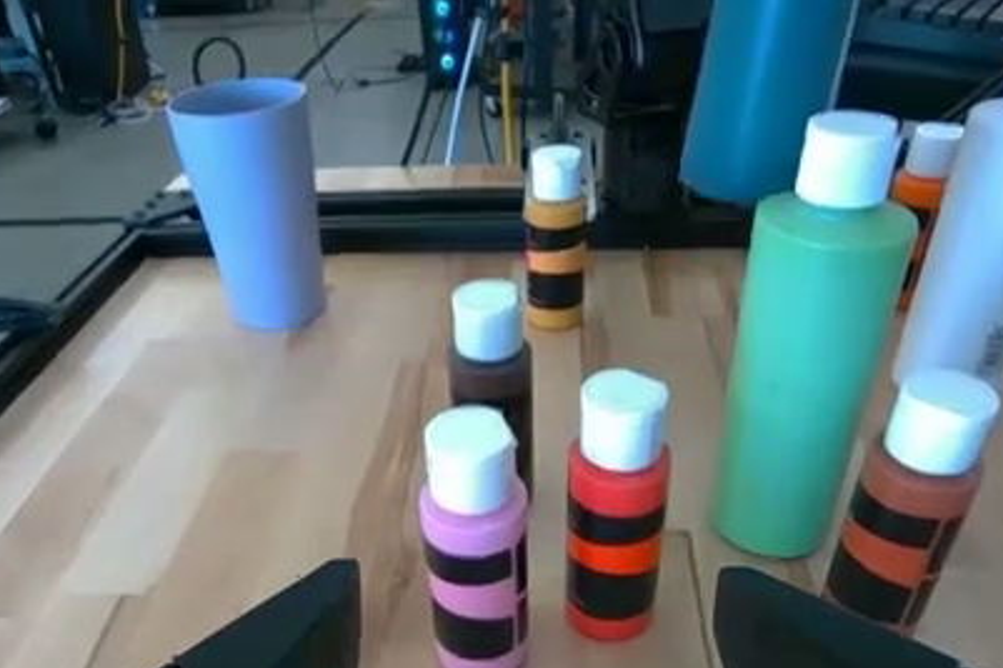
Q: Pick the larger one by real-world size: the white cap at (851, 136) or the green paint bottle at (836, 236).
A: the green paint bottle
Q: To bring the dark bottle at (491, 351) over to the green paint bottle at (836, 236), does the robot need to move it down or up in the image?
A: up
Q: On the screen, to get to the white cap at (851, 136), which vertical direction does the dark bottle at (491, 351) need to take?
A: up
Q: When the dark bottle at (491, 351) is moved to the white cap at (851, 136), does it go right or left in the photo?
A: right
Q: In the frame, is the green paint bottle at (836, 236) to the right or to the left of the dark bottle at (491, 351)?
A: right
